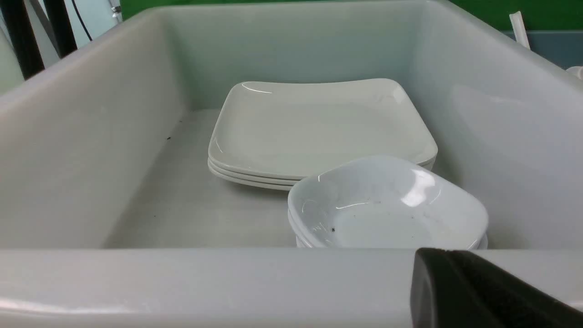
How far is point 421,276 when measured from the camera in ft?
0.354

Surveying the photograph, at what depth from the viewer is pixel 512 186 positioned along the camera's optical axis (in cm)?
32.6

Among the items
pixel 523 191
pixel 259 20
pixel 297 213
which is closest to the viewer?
pixel 297 213

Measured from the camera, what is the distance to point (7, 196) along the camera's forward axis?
10.09 inches

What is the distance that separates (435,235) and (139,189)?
292 mm

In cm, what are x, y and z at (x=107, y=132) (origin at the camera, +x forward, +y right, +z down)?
(37.8, -17.0, -3.3)

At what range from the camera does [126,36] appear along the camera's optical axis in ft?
1.423

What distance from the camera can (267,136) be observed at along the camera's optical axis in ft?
1.523

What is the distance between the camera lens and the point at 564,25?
2.016ft

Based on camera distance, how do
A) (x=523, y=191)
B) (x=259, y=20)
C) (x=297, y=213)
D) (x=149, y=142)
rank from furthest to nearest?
(x=259, y=20)
(x=149, y=142)
(x=523, y=191)
(x=297, y=213)

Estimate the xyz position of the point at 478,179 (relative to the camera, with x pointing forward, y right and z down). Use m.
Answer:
(0.383, 0.171, 0.010)

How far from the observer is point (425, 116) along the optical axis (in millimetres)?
531

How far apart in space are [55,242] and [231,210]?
5.84 inches

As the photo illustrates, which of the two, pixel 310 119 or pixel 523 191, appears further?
pixel 310 119

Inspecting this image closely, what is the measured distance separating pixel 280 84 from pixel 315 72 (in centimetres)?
5.4

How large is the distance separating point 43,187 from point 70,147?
4.5 cm

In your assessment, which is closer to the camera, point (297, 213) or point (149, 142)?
point (297, 213)

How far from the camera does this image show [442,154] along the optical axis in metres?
0.470

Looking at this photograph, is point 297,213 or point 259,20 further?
point 259,20

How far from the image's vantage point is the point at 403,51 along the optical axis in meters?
0.563

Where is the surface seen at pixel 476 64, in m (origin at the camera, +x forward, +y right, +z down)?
(0.399, 0.176, -0.101)

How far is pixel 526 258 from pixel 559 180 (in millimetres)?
161

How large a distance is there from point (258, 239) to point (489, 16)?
49.5 centimetres
